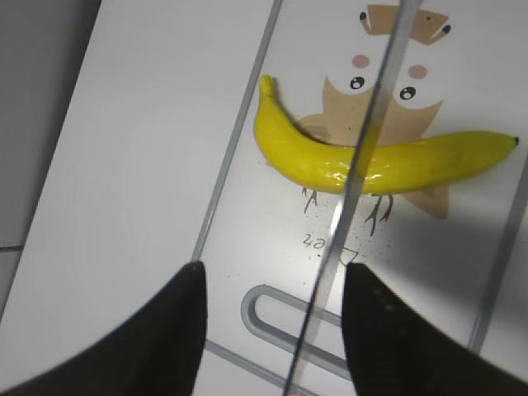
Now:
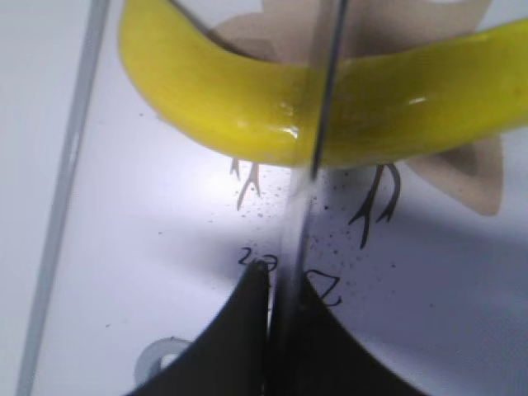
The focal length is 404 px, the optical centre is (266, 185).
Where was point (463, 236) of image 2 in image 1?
[427, 231]
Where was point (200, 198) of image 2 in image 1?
[285, 206]
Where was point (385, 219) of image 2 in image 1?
[384, 219]
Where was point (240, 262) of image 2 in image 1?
[304, 242]
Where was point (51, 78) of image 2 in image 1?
[213, 143]
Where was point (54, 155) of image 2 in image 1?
[211, 182]
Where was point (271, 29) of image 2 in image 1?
[326, 121]
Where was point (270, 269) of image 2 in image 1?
[320, 246]
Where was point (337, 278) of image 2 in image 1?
[357, 252]
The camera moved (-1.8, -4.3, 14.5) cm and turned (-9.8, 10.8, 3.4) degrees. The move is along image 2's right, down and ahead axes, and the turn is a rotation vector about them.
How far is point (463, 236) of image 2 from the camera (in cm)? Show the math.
Match in image 1: (427, 231)
Lens distortion: small
With the camera's turn undone = (427, 231) rotated by (9.8, -10.8, -3.4) degrees = (344, 154)
Disparity in x = 344 - 463 = -119 px
Pixels from centre = 344 - 266 = 78 px
Depth = (focal length * move right - pixels from centre * move ahead) / disparity = (404 * (-1.8) - 78 * 14.5) / (-119) = (-727.2 - 1131) / (-119) = -1858.2 / (-119) = 15.6 cm
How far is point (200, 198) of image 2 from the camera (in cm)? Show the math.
Match in image 1: (285, 206)
Lens distortion: small
With the camera's turn undone = (285, 206) rotated by (9.8, -10.8, -3.4) degrees = (207, 137)
Disparity in y = 137 - 198 = -61 px
Pixels from centre = 137 - 185 = -48 px
Depth = (focal length * move down - pixels from centre * move ahead) / disparity = (404 * (-4.3) - (-48) * 14.5) / (-61) = (-1737.2 - (-696)) / (-61) = -1041.2 / (-61) = 17.1 cm
